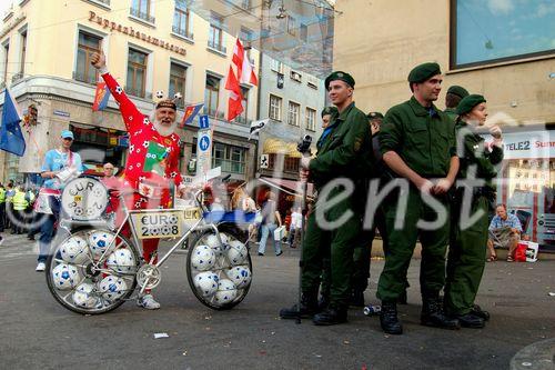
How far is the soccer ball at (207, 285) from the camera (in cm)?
442.4
